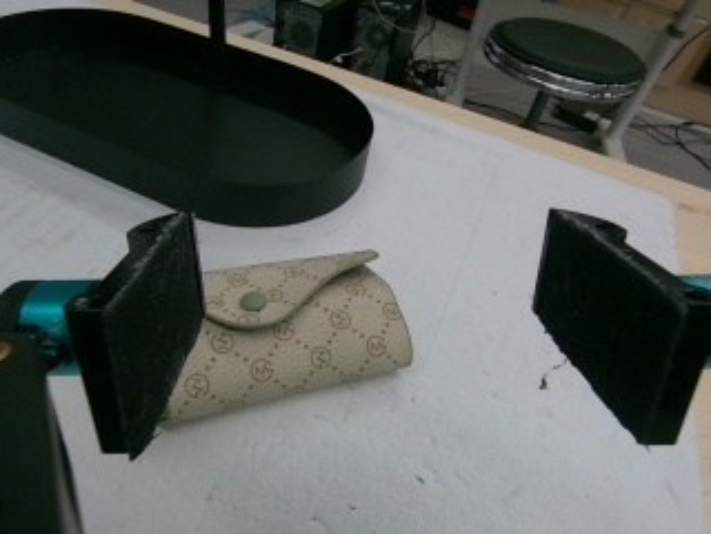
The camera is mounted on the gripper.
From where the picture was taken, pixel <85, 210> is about 25.6 cm away.
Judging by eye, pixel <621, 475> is 20.1 cm from the camera.
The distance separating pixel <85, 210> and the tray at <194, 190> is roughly 6.3 cm.
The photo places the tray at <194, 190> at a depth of 25.4 cm.
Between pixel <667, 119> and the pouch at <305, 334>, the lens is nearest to the pouch at <305, 334>.
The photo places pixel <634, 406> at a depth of 8.3 cm.
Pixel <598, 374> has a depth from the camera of 9.3 cm.
